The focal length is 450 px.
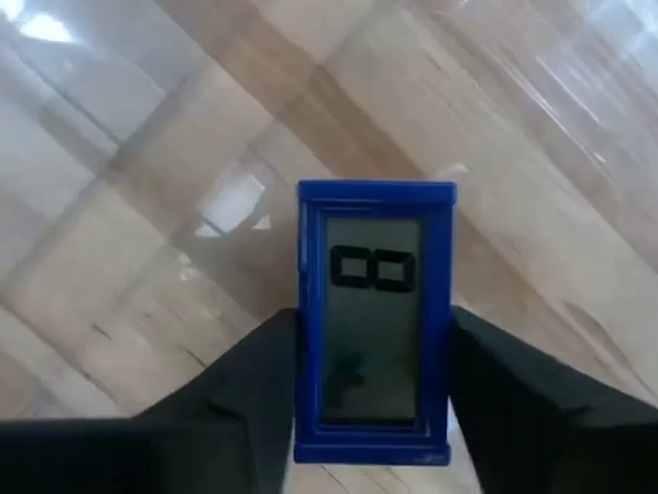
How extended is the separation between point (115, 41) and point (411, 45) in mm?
75

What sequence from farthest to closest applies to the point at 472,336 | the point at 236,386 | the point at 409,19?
1. the point at 409,19
2. the point at 472,336
3. the point at 236,386

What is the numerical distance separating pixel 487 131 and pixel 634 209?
4.7 cm

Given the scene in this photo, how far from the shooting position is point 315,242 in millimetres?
97

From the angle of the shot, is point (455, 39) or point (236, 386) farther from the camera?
point (455, 39)

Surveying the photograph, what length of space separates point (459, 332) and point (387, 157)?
0.164 ft

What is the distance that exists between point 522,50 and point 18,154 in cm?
13.4

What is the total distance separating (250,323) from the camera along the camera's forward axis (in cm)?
12.3

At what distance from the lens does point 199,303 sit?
0.401ft

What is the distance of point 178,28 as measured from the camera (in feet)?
0.368

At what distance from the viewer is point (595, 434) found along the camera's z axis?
0.053 metres

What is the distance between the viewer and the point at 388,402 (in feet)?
0.323

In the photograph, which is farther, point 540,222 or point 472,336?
point 540,222

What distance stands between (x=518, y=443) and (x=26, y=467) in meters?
0.066

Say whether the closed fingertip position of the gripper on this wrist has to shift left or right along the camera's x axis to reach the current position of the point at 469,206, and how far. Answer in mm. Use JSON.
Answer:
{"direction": "right", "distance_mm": 26}

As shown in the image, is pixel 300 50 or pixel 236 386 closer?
pixel 236 386

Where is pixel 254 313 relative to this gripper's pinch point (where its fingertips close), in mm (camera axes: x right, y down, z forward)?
(-33, 0, 14)

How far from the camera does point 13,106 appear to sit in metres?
0.114

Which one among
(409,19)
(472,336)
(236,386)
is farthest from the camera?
(409,19)

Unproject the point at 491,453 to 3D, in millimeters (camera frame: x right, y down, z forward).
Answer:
(30, 37, 80)

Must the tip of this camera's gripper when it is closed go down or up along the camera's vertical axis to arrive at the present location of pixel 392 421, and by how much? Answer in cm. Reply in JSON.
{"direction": "down", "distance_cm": 2.1}

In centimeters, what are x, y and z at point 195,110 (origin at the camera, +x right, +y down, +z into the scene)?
(-3.5, -3.5, 11.5)

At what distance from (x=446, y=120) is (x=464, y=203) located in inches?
0.89

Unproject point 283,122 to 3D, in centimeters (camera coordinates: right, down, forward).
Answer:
(-1.2, -3.2, 11.6)

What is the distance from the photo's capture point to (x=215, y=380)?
6.8 centimetres

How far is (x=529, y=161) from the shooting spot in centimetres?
11.7

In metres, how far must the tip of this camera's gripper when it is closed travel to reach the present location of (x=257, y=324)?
0.035
